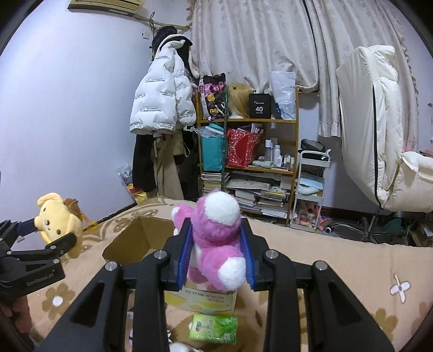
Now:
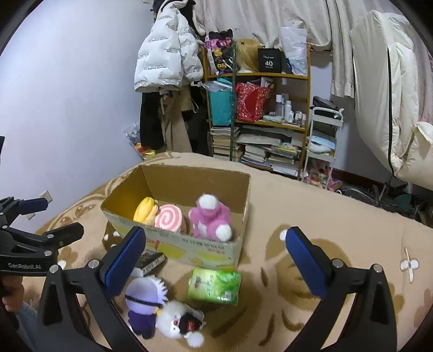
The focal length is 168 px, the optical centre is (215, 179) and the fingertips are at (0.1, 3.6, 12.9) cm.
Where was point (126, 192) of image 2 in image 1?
[125, 243]
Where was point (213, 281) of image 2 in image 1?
[213, 324]
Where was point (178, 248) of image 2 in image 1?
[180, 297]
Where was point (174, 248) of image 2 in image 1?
[176, 297]
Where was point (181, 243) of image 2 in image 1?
[183, 293]
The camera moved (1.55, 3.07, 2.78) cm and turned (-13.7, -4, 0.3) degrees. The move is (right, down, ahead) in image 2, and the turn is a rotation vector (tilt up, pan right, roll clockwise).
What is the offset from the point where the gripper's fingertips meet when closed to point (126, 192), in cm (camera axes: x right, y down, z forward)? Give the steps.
In image 1: (125, 243)
Lens distortion: too large to triangulate
Depth ≈ 31.1 cm
Right of the camera ≈ -18.6 cm
Down from the camera ≈ 2.6 cm
From the fingertips = (right, down, depth) - fingertips = (-18.6, 2.6, 31.1) - (0.1, 3.6, 12.9) = (-18.7, -1.0, 18.2) cm
Would closing now pinch that exact spot? no
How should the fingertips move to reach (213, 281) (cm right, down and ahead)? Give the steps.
In image 1: (213, 324)
Lens distortion: too large to triangulate
Depth ≈ 21.5 cm
Right of the camera ≈ -0.3 cm
Down from the camera ≈ 15.0 cm
From the fingertips = (right, down, depth) - fingertips = (-0.3, 15.0, 21.5) - (0.1, 3.6, 12.9) = (-0.4, 11.4, 8.6) cm
Would closing now pinch that exact spot? no
